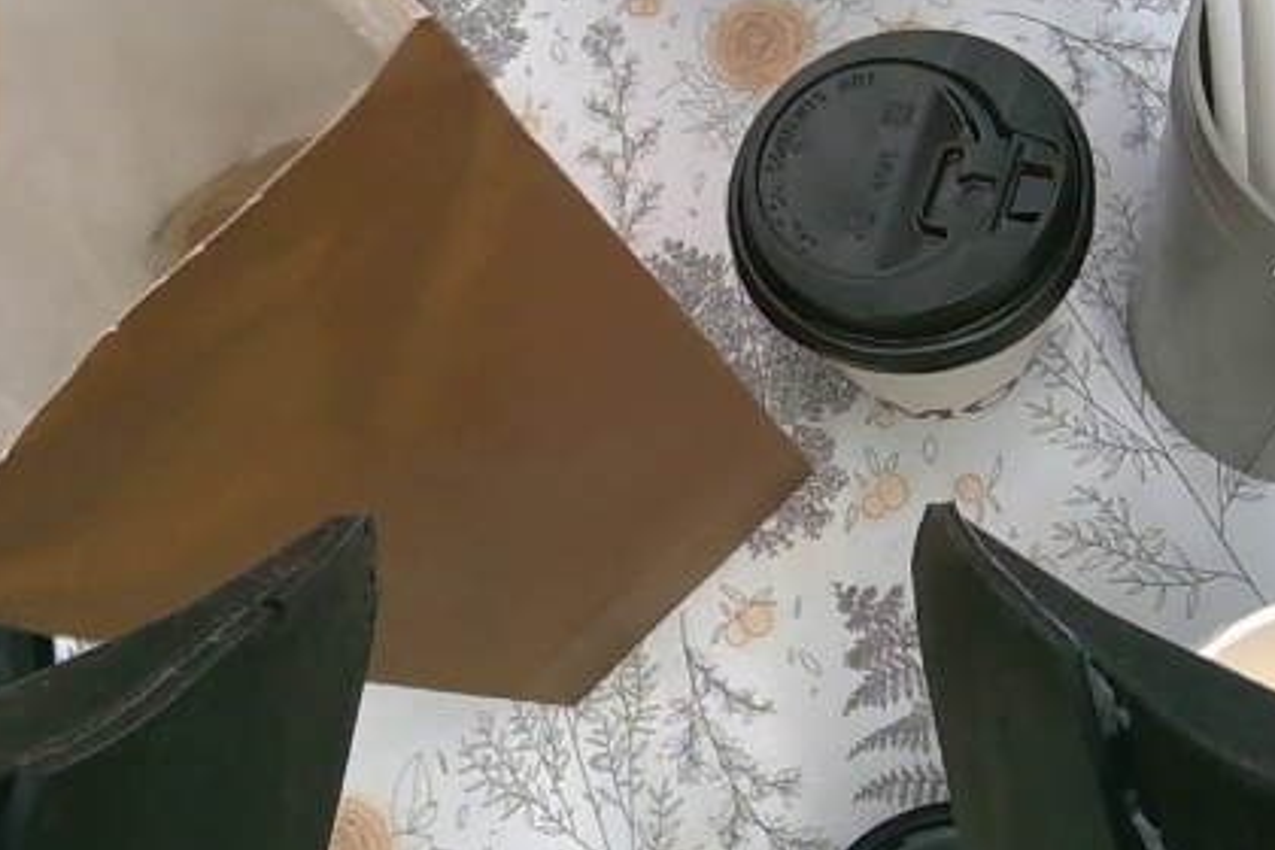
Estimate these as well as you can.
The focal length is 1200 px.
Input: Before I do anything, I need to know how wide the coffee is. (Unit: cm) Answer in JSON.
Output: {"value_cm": 8.8}
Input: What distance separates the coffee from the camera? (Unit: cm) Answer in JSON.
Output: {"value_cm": 28.5}
